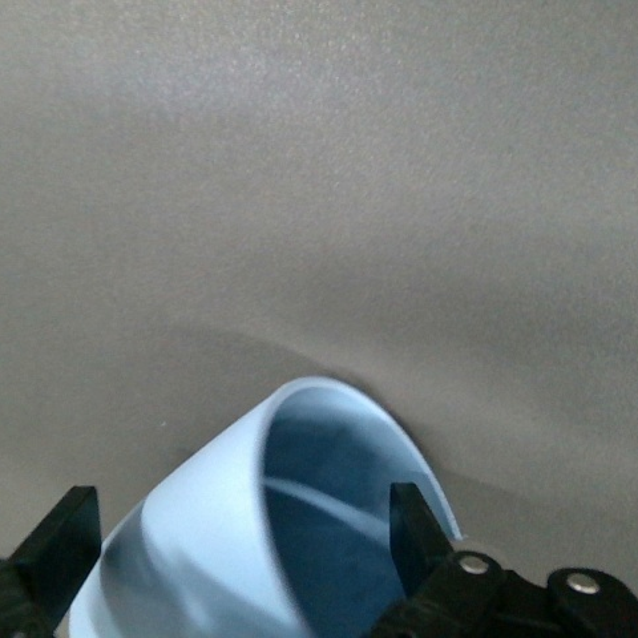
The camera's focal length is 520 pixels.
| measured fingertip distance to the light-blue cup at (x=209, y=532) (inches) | 2.0 |
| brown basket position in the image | Not in view |
